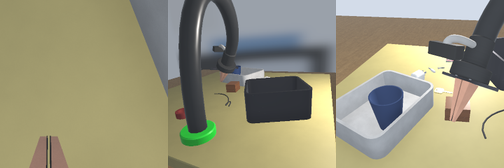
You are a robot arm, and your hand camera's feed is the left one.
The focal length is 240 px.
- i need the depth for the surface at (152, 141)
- around 18.1 cm
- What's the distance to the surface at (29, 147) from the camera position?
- around 17.8 cm
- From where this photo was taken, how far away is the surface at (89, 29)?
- around 19.2 cm
